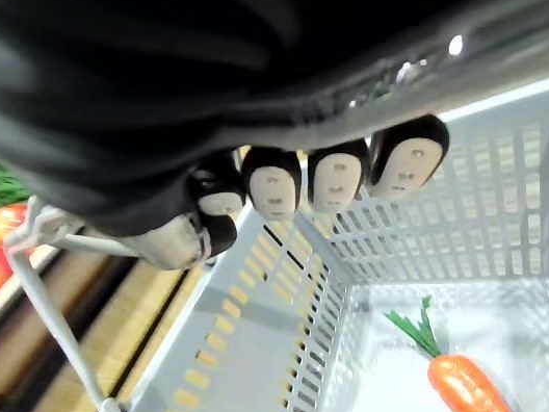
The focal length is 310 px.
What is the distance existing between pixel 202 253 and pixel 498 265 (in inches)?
11.94

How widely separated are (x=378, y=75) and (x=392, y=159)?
28 mm

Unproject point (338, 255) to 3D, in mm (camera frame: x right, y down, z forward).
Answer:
(69, 53, 336)

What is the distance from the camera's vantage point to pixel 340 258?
33.9cm

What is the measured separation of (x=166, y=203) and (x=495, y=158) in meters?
0.229

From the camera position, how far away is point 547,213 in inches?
8.96

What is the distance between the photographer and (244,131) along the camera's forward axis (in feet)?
0.238

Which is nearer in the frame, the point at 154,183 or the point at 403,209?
the point at 154,183

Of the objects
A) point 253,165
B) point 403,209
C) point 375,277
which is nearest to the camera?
point 253,165

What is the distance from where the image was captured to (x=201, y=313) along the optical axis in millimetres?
198

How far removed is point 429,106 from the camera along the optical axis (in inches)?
2.55

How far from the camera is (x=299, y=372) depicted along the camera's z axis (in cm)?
28.6

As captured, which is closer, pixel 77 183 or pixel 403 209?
pixel 77 183

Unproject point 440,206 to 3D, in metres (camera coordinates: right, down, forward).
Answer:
(0.134, 0.001, 0.253)

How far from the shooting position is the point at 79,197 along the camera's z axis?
6.8 cm

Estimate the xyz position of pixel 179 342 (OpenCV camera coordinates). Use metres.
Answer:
(-0.055, 0.080, 0.180)

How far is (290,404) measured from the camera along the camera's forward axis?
27.2cm

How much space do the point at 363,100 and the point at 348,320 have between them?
334 mm

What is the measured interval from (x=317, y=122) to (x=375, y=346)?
1.041 ft

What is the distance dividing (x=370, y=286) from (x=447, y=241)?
0.117 meters

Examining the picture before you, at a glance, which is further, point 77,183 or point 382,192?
point 382,192

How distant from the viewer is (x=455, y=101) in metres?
0.063

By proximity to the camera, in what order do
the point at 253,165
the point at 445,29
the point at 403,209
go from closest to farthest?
the point at 445,29 → the point at 253,165 → the point at 403,209
